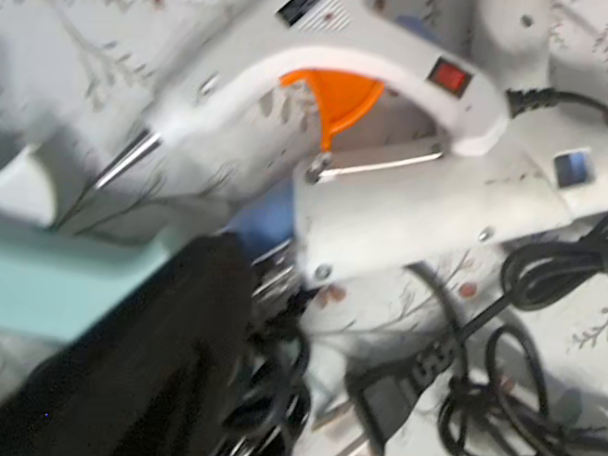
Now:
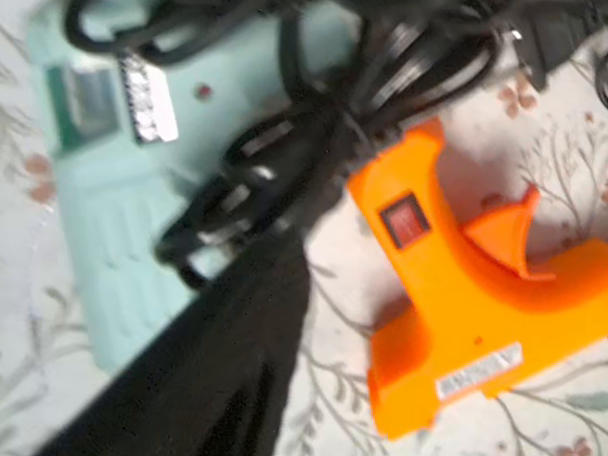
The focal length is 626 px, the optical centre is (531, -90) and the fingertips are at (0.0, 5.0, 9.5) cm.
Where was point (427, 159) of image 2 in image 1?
out of view
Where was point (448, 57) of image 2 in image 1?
out of view
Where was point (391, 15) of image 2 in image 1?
[207, 441]
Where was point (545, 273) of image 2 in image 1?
out of view
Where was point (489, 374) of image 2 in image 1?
out of view
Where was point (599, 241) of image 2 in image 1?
out of view
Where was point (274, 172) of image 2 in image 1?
out of view
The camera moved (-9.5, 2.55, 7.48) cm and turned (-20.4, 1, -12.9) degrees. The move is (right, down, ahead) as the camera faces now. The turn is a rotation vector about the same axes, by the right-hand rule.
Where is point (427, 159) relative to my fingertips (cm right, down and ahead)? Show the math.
In image 1: out of view, so can't triangulate
Depth by eye ≈ 17.2 cm
Right of the camera ≈ -2.9 cm
Down from the camera ≈ 6.4 cm
Offset = (right, down, depth) - fingertips = (-2.9, 6.4, 17.2) - (0.0, 5.0, 9.5) = (-2.9, 1.4, 7.7) cm
Is that point where the fingertips would close? no
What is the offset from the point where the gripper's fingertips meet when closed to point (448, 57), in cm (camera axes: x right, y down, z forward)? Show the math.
In image 1: out of view, so can't triangulate
Depth by eye ≈ 15.9 cm
Right of the camera ≈ -2.1 cm
Down from the camera ≈ 3.5 cm
Offset = (right, down, depth) - fingertips = (-2.1, 3.5, 15.9) - (0.0, 5.0, 9.5) = (-2.1, -1.5, 6.4) cm
Is that point where the fingertips would close? no
